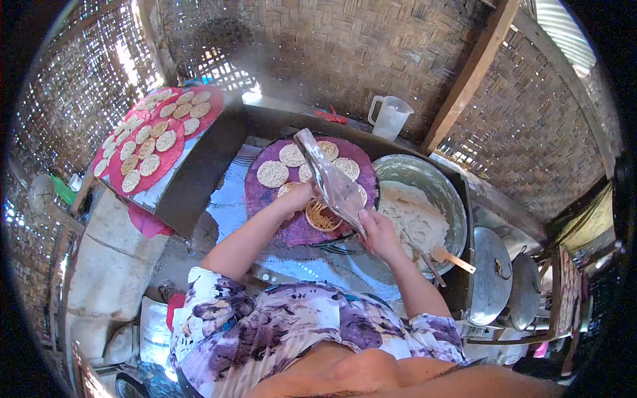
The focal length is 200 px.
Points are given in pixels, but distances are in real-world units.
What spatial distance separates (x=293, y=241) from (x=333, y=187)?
0.541 ft

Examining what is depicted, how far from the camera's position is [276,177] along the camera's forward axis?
0.509m

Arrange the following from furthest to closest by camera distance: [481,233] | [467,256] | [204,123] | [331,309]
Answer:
1. [481,233]
2. [204,123]
3. [467,256]
4. [331,309]

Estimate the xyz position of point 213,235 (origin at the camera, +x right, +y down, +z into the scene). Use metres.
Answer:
(-0.366, 0.122, 0.637)

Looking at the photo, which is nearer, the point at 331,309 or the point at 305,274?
the point at 331,309

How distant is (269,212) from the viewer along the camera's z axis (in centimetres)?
35.9

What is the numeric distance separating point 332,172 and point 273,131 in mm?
595

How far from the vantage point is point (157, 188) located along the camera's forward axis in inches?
17.10

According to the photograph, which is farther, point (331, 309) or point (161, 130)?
point (161, 130)

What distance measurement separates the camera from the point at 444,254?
0.531 meters

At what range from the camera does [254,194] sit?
0.486m

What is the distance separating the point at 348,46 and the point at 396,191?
56.1 centimetres

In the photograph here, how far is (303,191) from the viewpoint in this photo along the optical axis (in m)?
0.383

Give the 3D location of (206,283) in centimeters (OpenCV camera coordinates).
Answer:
(-17.7, 13.3, 26.8)

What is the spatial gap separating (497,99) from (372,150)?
569 mm

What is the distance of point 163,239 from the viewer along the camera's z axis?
1.222 meters

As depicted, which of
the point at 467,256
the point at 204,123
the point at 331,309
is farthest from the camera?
the point at 204,123

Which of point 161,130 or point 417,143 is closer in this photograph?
point 161,130

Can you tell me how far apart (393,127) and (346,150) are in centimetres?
26.7

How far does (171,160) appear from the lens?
481 mm

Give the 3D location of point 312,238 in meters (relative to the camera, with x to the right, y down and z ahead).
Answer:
(-0.013, 0.086, 0.454)

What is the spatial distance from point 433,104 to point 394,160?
0.281 m

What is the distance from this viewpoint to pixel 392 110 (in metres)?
0.670
